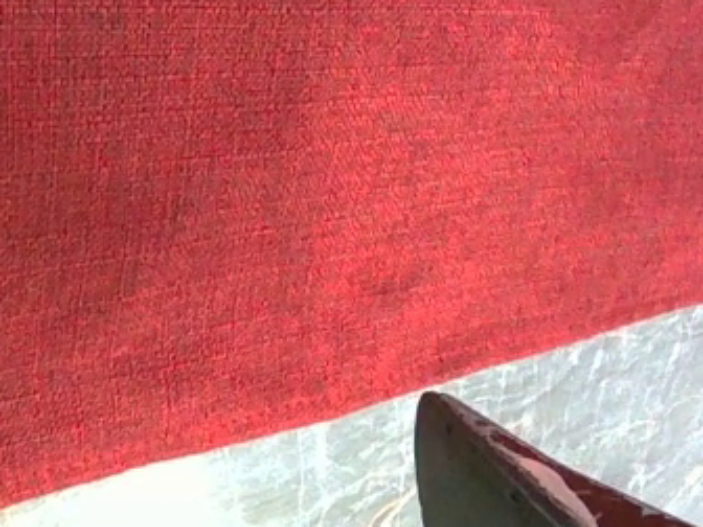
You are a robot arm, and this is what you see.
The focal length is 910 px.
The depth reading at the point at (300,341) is 19.2 cm.
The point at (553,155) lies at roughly 22.8 cm from the camera.
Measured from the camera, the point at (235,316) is 17.8 cm away.
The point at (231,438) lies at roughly 19.1 cm from the camera.
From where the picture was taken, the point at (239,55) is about 15.5 cm away.
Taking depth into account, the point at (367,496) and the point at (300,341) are 6.7 cm apart.
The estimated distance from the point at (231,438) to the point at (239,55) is 8.1 cm.
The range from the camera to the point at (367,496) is 23.9 cm.
